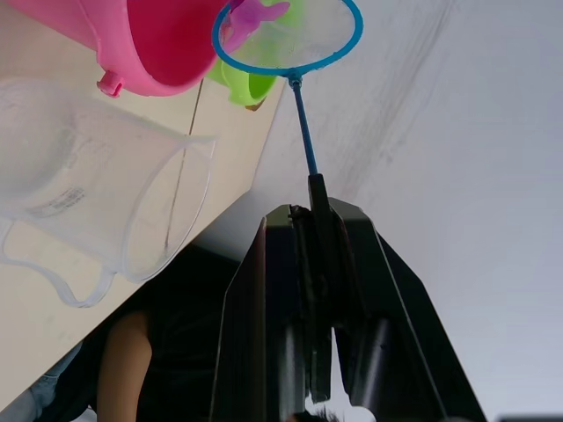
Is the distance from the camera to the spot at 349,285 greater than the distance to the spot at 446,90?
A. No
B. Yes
A
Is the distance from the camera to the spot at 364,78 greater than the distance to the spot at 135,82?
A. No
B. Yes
B
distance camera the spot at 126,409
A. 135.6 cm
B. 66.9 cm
B
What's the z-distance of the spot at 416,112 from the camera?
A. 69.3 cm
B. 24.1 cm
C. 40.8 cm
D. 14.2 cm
A
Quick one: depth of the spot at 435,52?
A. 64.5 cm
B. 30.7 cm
A
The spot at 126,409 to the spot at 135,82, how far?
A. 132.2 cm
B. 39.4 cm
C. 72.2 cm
C
